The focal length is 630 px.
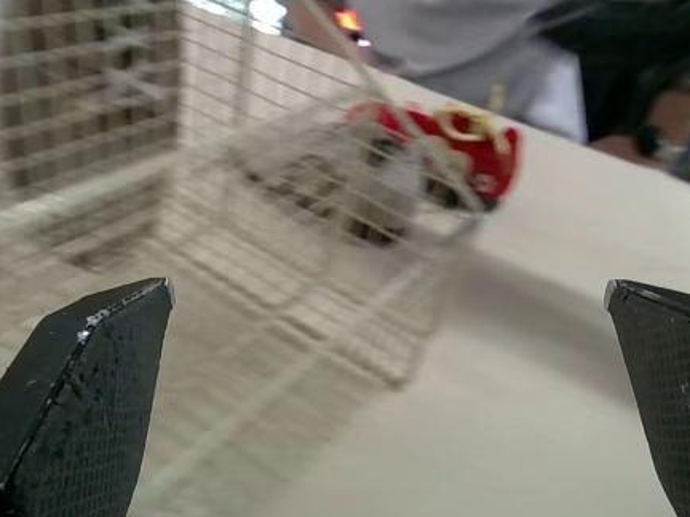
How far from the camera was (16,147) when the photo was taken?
0.825ft

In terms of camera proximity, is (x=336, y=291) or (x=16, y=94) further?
(x=336, y=291)

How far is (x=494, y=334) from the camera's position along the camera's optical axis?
39.1 centimetres

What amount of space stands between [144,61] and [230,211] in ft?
0.43

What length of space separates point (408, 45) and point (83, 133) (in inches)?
31.14

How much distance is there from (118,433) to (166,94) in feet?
0.80

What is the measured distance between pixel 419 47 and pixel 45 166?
31.51 inches

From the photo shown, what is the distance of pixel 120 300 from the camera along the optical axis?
82 mm

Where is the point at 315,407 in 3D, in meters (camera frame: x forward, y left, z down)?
(0.314, 0.015, 0.074)

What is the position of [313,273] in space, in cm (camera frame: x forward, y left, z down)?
(37.3, 1.9, 0.9)

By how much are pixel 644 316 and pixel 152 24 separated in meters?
0.24

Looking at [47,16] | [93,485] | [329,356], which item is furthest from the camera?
[329,356]

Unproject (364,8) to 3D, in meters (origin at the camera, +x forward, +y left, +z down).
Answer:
(0.999, -0.031, -0.401)

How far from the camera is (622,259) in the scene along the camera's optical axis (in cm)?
51.4

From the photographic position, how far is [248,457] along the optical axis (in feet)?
0.92

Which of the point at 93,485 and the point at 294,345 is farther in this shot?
the point at 294,345

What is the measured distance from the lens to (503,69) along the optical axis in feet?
3.14

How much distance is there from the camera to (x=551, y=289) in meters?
0.45

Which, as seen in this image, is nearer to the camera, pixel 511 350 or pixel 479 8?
pixel 511 350

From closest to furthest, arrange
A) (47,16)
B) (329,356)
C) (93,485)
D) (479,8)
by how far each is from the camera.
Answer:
(93,485) < (47,16) < (329,356) < (479,8)

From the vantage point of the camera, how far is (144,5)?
25.1 centimetres

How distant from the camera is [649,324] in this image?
90 millimetres
